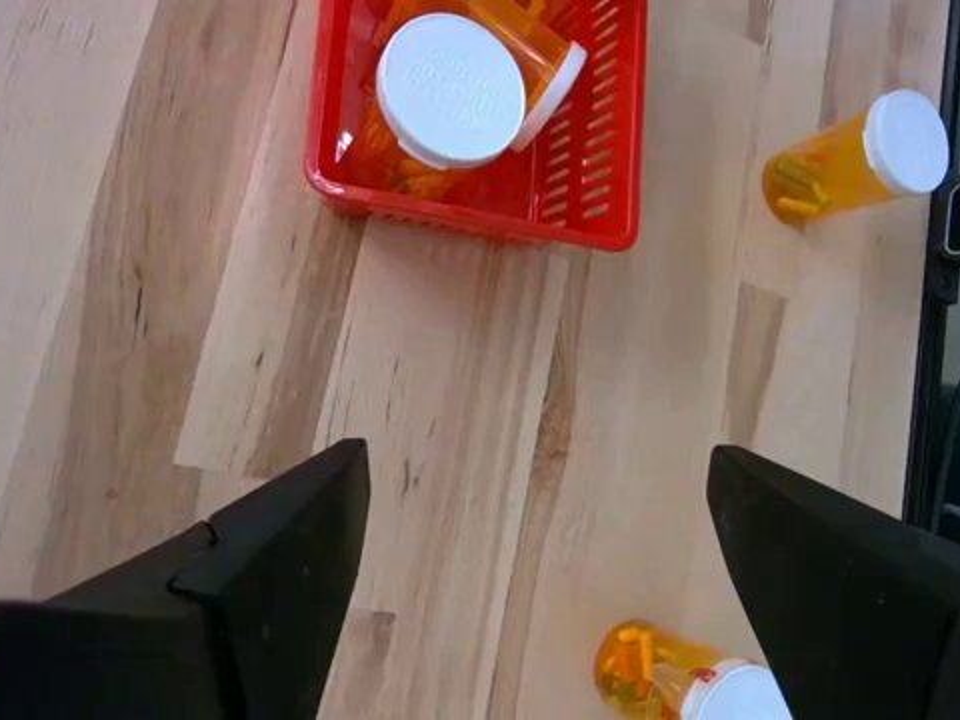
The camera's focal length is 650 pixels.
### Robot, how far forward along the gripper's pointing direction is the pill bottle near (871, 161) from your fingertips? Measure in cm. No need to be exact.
19

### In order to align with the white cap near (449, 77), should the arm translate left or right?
left

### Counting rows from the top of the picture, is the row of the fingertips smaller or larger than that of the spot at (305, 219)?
larger

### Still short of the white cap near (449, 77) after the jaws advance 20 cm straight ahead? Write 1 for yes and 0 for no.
0

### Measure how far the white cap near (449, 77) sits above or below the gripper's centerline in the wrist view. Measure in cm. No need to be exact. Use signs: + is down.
-7

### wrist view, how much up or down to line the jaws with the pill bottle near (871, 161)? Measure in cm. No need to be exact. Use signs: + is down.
-4

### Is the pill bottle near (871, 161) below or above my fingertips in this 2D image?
above

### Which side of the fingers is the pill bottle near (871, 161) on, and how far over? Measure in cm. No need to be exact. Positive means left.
-15

